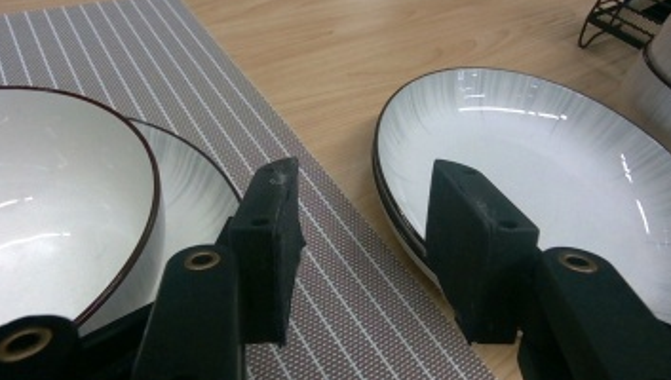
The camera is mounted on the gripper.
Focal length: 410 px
Q: From where this photo was taken, how far away is the point at 8,268 in cm? Leave out the unit.
A: 16.3
Q: Point to a wide white plate.
A: 540,160
